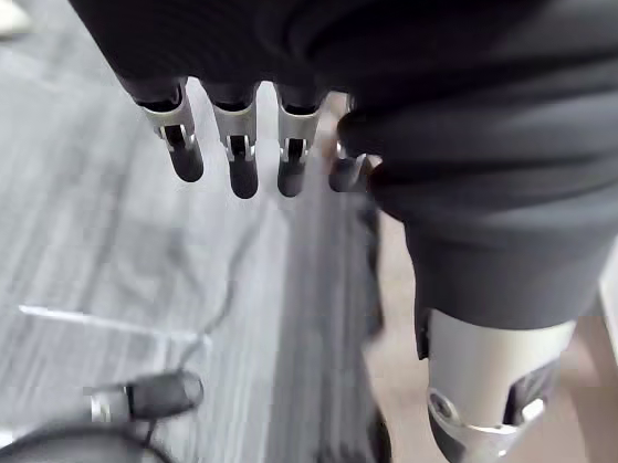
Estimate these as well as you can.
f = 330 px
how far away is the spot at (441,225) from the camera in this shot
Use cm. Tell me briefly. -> Around 7.0 centimeters.
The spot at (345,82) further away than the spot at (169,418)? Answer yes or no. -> No.
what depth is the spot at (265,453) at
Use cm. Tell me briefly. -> 48.7 centimeters, roughly.
